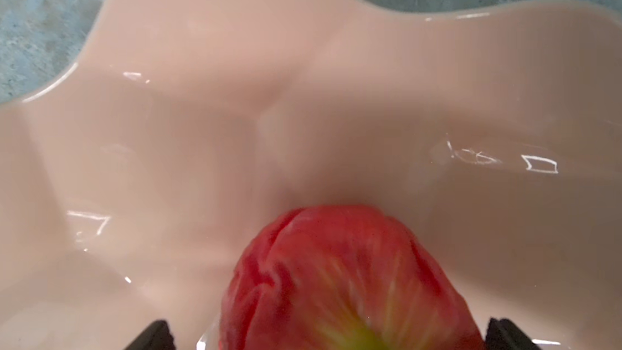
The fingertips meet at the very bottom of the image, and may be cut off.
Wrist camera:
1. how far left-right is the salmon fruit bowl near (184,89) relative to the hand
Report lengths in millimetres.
That's 37 mm left.
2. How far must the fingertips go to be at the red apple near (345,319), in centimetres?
Around 2.3 cm to the red apple near (345,319).
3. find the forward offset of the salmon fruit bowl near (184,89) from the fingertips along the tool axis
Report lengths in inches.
Around 1.3 in forward.
